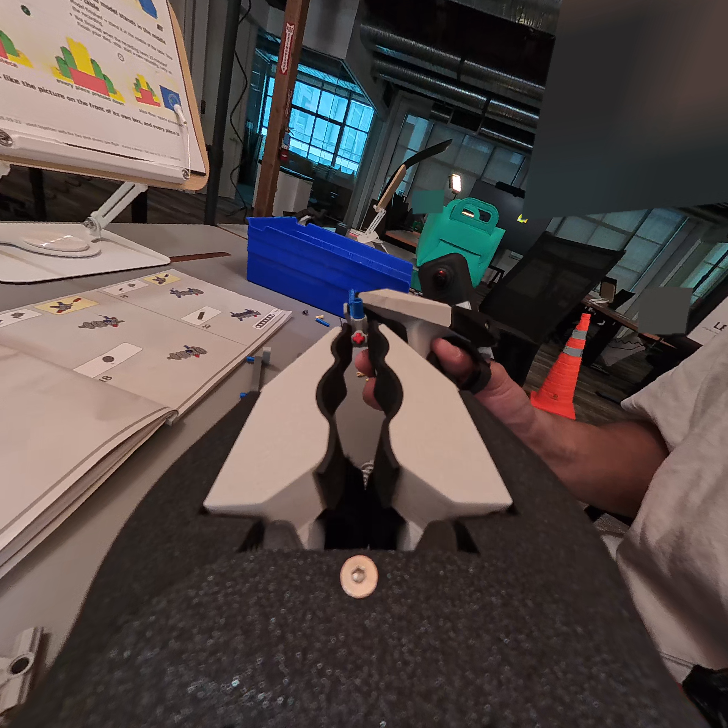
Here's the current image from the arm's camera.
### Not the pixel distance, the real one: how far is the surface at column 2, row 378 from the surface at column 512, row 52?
around 5720 mm

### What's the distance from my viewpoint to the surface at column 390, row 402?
around 102 mm

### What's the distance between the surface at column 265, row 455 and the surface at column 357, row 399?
around 273 mm

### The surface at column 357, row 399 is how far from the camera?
around 347 mm

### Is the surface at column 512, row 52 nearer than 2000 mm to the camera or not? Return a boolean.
false

